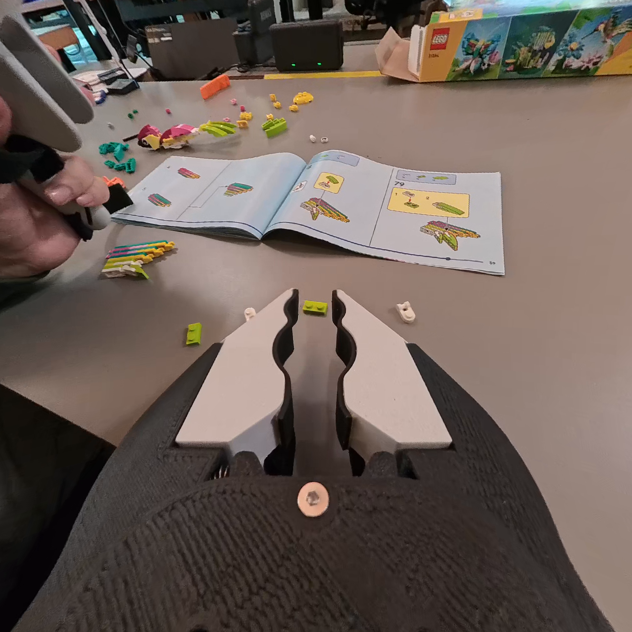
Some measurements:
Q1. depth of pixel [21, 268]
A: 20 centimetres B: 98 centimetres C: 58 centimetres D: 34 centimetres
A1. A

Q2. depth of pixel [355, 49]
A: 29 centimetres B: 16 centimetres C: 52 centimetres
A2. C

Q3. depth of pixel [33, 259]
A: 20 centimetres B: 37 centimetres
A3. A

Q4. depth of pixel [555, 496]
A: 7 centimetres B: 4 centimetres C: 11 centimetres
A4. C

